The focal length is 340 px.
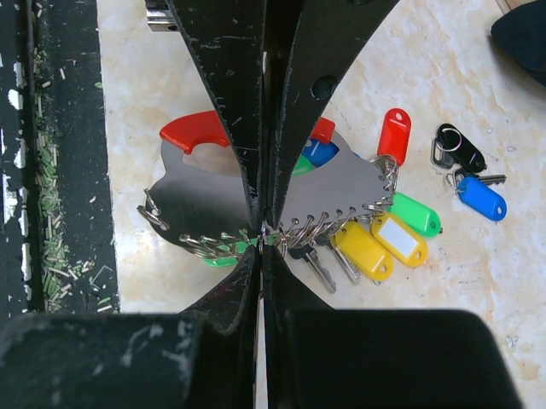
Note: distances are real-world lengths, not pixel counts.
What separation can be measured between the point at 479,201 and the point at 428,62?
119 mm

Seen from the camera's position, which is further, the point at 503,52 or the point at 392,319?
the point at 503,52

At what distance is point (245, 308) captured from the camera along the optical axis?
8.1cm

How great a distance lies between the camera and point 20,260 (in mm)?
174

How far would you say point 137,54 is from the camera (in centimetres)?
20.9

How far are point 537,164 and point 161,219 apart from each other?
30.9cm

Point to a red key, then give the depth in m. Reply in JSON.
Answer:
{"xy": [393, 135], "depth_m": 0.244}

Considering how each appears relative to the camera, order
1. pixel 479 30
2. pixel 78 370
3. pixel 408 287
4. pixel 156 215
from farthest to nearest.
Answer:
pixel 479 30 → pixel 408 287 → pixel 156 215 → pixel 78 370

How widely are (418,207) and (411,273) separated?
0.156 ft

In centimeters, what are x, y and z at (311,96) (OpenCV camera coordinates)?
(1.1, -3.2, 9.8)

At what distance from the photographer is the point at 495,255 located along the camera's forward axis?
25.7 cm

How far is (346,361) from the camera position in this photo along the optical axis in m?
0.033

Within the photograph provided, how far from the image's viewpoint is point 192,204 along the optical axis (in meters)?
0.167

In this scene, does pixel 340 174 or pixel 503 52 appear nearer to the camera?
pixel 340 174

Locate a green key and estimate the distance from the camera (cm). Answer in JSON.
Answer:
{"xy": [416, 213], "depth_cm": 23.8}

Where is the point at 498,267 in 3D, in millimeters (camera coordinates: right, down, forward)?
(175, 46, 256)

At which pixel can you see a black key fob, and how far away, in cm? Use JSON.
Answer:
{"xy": [452, 145], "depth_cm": 25.5}

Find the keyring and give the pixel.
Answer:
(213, 200)

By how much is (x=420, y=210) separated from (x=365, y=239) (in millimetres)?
50

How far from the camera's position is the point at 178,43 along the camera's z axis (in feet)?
0.714

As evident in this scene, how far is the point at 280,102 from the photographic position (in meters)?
0.101

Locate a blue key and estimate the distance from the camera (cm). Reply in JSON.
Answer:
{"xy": [480, 198], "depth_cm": 25.5}
